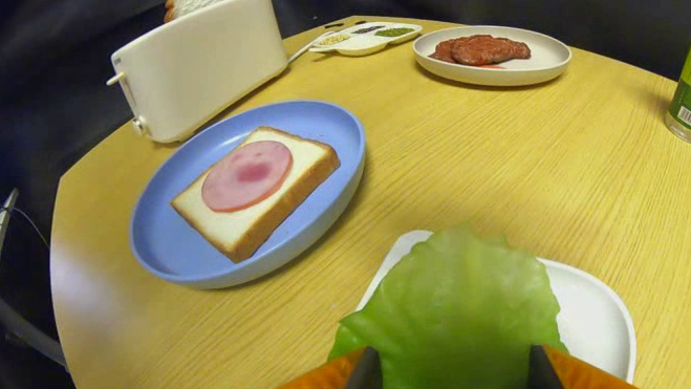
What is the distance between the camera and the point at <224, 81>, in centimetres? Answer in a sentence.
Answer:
From the lens, the point at <224, 81> is about 39.5 cm away.
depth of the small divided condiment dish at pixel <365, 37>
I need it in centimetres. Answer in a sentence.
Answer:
The estimated depth of the small divided condiment dish at pixel <365, 37> from the camera is 51.2 cm.
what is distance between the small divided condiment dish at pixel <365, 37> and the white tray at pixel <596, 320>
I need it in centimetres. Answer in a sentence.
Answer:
The real-world distance between the small divided condiment dish at pixel <365, 37> and the white tray at pixel <596, 320> is approximately 54.2 cm.
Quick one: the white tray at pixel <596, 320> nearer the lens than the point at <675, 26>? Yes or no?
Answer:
Yes.
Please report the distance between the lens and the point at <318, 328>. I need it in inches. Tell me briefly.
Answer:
The point at <318, 328> is at a depth of 7.1 in.
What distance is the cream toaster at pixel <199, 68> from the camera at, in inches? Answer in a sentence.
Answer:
The range from the camera to the cream toaster at pixel <199, 68> is 14.1 in.
